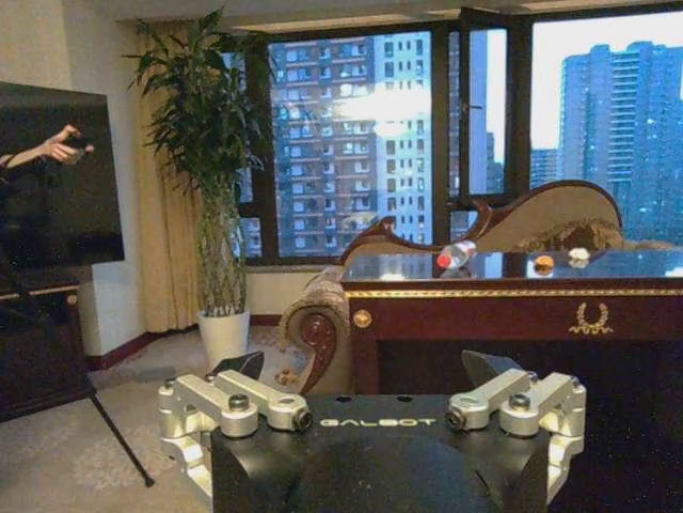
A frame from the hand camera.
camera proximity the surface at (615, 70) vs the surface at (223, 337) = surface at (223, 337)
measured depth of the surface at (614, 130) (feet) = 8.1
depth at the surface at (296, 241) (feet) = 8.6
